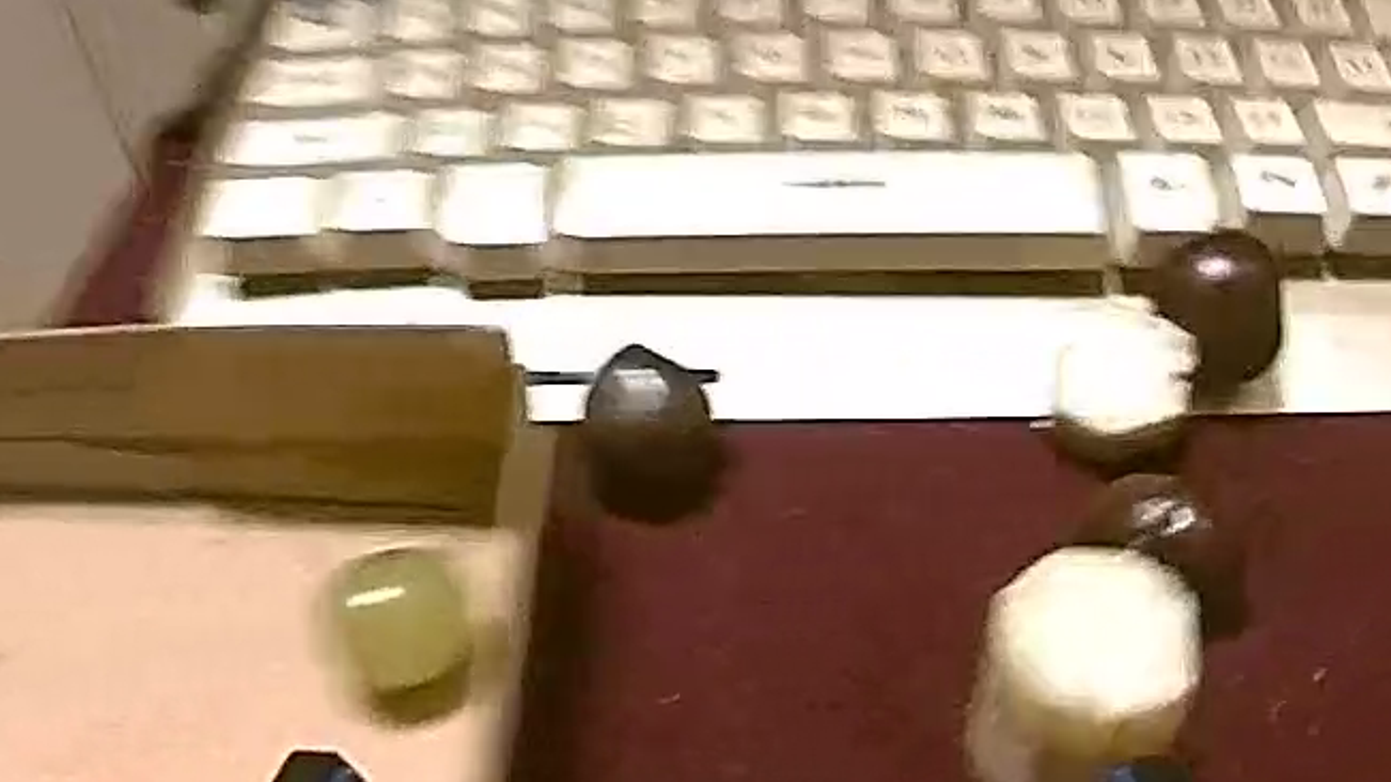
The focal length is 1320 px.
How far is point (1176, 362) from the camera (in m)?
0.223
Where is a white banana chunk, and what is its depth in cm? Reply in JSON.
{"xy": [1082, 674], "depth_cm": 16.5}
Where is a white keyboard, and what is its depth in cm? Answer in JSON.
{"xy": [964, 97], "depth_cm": 26.7}
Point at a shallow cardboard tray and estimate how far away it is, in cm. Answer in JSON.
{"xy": [110, 407], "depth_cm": 22.3}
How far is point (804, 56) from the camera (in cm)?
27.0
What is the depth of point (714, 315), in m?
0.254
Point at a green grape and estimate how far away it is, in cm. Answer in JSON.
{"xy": [402, 624], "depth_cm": 19.5}
